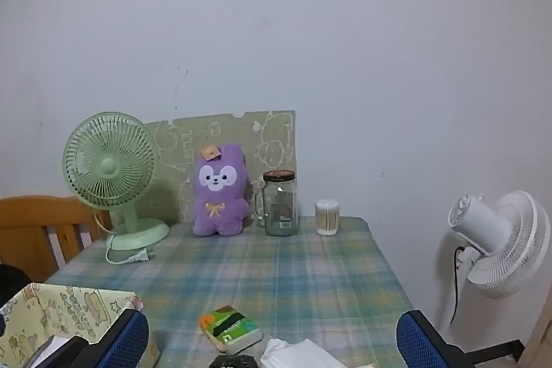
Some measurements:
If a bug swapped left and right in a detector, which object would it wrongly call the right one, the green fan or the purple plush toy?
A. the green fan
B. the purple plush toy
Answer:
A. the green fan
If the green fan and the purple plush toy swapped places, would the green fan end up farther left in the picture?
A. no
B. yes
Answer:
A. no
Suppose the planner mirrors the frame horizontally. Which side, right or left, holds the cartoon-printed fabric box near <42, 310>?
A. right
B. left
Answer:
A. right
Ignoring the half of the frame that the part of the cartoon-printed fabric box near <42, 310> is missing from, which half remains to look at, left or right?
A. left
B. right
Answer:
A. left
